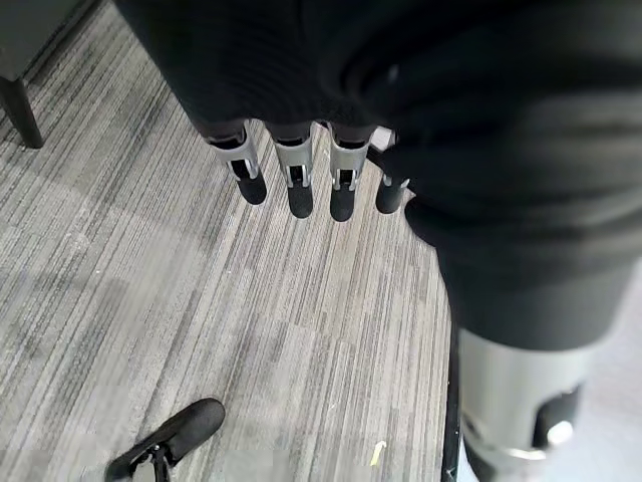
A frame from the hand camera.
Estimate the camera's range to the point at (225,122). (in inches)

3.7 in

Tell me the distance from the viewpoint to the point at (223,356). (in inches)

26.0 in

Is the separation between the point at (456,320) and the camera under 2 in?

no

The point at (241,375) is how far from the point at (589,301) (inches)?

27.3 in

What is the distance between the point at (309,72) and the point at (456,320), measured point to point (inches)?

3.1 in

